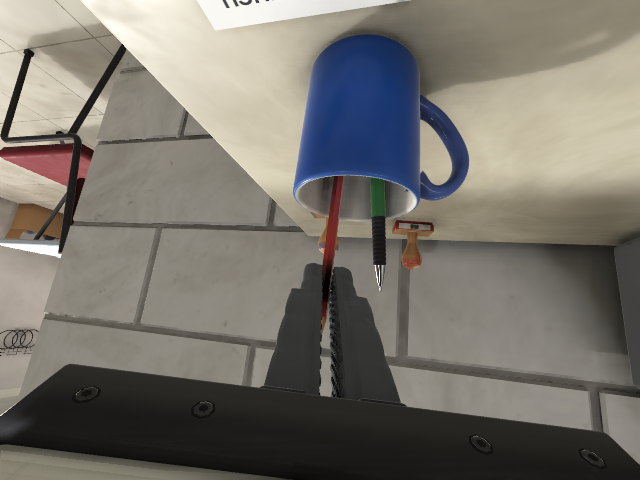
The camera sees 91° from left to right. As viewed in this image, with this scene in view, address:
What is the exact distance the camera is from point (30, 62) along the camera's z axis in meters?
1.351

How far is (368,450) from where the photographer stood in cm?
6.1

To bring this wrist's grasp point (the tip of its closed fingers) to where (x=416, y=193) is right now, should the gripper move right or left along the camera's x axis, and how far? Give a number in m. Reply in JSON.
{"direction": "right", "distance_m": 0.051}

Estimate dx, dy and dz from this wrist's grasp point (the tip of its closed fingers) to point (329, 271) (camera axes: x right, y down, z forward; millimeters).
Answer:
(2, -7, 1)

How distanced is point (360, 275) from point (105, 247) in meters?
0.669

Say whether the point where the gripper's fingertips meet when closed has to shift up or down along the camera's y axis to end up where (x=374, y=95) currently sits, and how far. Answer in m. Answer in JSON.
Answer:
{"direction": "up", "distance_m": 0.108}

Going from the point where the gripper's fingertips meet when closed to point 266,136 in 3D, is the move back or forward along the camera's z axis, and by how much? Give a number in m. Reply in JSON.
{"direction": "forward", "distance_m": 0.105}

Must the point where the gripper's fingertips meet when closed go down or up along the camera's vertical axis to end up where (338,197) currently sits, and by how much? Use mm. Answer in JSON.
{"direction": "up", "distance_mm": 57}

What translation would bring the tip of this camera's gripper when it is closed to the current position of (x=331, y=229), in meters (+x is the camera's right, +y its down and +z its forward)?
(0.004, -0.035, 0.006)

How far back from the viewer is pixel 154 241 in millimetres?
789

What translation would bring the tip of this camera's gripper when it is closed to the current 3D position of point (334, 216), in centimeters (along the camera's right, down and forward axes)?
(0.6, -4.4, 0.8)

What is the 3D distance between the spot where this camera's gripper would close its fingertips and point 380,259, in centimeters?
4.1

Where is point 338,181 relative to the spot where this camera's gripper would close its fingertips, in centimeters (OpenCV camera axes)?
(0.9, -6.9, 1.4)

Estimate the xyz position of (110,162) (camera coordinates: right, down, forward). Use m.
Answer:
(-0.596, -0.220, 0.892)

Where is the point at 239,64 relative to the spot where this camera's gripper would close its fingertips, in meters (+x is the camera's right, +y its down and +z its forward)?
(-0.062, -0.153, 0.018)

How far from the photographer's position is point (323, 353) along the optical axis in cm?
62.1

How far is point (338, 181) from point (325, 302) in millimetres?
84

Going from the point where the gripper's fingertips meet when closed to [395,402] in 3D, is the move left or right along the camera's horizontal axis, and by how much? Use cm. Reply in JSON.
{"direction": "right", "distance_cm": 1.7}

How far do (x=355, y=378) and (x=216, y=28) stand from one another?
0.701 ft

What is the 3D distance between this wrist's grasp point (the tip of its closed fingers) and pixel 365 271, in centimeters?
44.3
